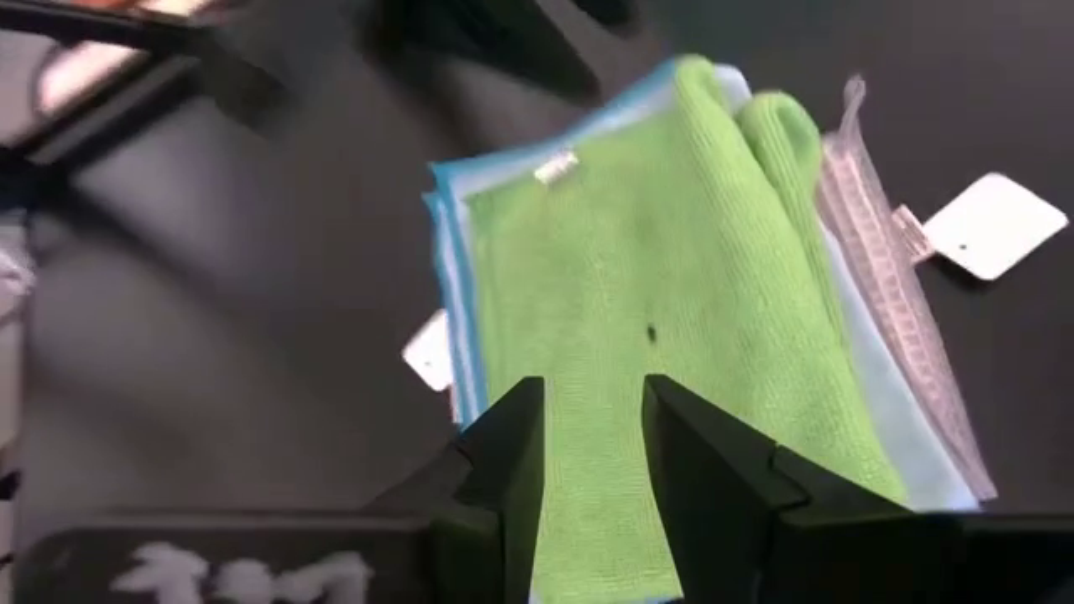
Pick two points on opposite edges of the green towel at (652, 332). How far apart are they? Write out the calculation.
True size ≈ 15.2 cm
Edge pixels: (487, 372), (833, 290)
Apparent size = √((833 - 487)² + (372 - 290)²) = 356 px
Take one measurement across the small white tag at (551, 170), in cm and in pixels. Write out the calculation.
True size ≈ 2.0 cm
Edge pixels: (539, 179), (573, 155)
Apparent size = √((573 - 539)² + (179 - 155)²) = 42 px
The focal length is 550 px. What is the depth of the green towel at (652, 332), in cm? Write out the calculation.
Distance = focal length · true size / apparent size = 550 · 15.2 / 356 = 23.5 cm
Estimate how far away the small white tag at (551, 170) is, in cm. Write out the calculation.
Distance = focal length · true size / apparent size = 550 · 2.0 / 42 = 26.2 cm
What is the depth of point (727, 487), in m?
0.067
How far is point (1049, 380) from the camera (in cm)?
21.4
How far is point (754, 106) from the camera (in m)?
0.231
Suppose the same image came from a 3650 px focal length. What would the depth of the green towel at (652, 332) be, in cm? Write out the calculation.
Distance = focal length · true size / apparent size = 3650 · 15.2 / 356 = 155.8 cm
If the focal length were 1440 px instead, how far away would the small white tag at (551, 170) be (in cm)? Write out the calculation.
Distance = focal length · true size / apparent size = 1440 · 2.0 / 42 = 68.6 cm
